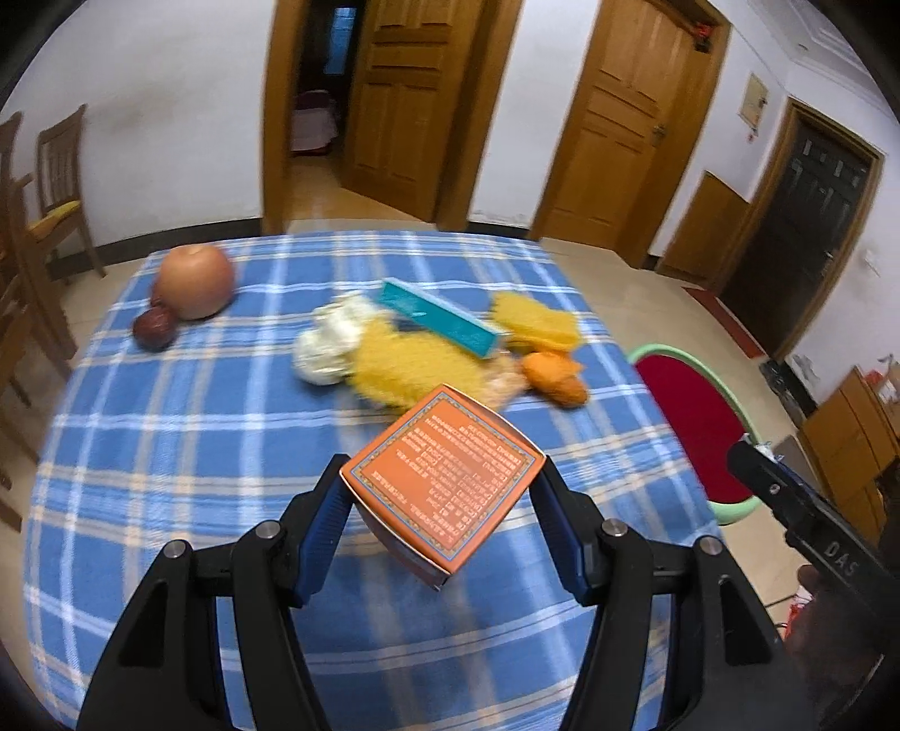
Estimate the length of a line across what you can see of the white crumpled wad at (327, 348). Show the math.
Physical size ≈ 6.6 cm
Edges: (308, 382), (359, 293)
Apparent size = sqrt((359 - 308)^2 + (382 - 293)^2) = 103 px
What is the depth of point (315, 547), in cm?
7.2
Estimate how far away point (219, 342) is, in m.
0.237
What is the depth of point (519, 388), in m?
0.244
